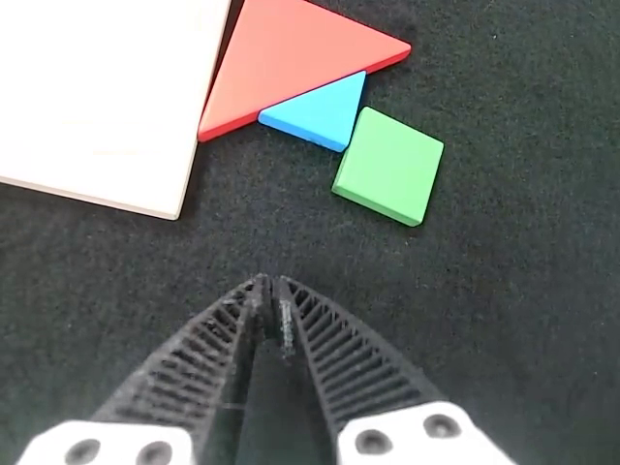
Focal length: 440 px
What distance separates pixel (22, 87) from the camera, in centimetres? approx. 14.3 centimetres
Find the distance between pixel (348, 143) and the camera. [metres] approx. 0.168 metres
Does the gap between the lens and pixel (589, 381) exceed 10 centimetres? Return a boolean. true
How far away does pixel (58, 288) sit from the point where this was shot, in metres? approx. 0.136 metres
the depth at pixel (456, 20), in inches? approx. 7.7 inches
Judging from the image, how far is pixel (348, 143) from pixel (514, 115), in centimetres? approx. 8.2 centimetres
